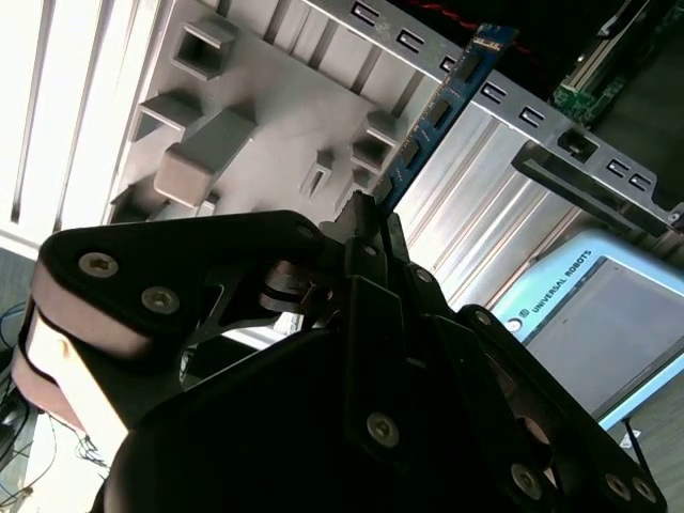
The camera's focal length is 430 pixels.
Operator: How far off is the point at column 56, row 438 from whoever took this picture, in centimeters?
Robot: 172.9 cm.
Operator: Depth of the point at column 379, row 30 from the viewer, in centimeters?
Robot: 17.7 cm.
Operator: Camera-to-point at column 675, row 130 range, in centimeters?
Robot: 27.4 cm.
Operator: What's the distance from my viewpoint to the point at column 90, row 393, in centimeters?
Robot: 7.2 cm.
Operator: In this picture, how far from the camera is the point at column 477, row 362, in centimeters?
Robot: 9.2 cm.
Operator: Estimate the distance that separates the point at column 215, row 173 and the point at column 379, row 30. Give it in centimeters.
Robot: 12.0 cm.
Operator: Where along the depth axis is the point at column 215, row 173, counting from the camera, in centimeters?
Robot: 24.2 cm.
